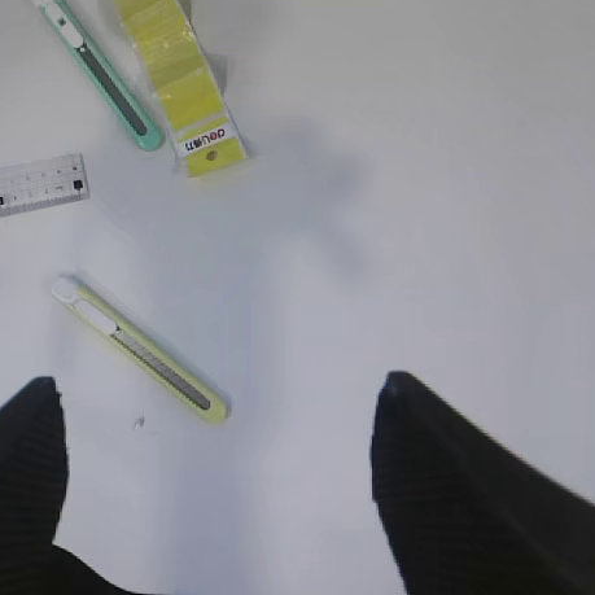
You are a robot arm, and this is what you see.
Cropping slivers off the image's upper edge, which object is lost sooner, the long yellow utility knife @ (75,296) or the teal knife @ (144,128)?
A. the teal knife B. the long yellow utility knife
A
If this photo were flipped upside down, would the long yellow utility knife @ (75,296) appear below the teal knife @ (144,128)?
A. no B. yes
A
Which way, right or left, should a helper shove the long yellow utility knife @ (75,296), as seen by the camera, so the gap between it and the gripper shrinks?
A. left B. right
B
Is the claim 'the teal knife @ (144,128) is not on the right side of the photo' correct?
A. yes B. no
A
